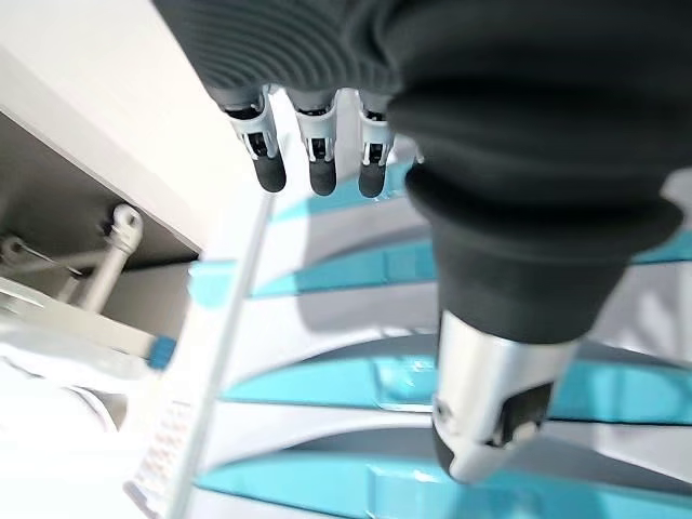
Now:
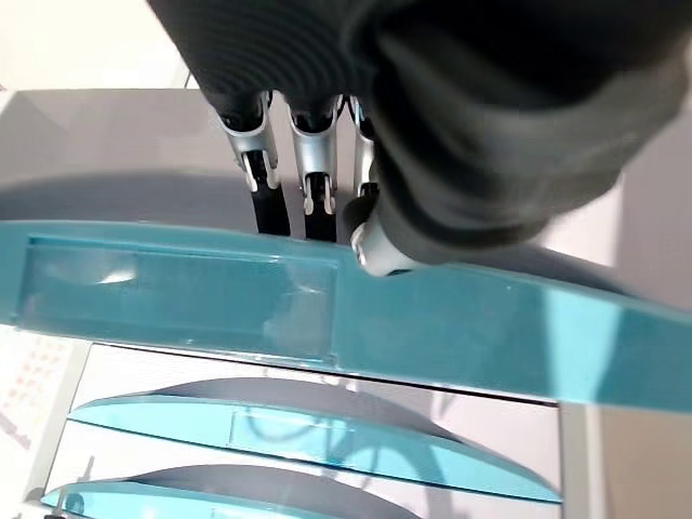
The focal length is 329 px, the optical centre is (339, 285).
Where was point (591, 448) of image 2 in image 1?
out of view
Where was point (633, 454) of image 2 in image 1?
out of view
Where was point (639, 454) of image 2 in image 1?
out of view
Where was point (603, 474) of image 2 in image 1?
out of view
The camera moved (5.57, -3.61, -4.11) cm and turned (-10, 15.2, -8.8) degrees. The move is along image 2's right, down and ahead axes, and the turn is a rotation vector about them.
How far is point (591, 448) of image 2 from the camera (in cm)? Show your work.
Same point in image 1: out of view, so can't triangulate
Depth ~ 24.7 cm
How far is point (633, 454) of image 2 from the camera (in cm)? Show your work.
Same point in image 1: out of view, so can't triangulate
Depth ~ 24.7 cm
